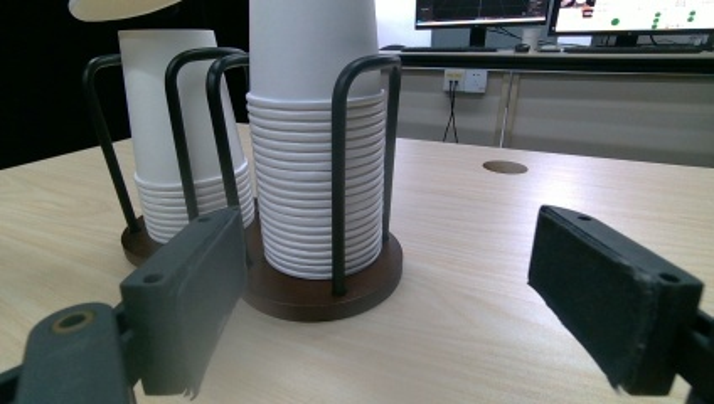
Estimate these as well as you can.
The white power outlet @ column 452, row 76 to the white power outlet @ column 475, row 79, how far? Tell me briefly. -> About 9.6 cm.
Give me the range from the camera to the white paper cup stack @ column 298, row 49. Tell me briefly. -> Its depth is about 16.2 cm.
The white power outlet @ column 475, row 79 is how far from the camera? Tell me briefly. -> That's 147.4 cm.
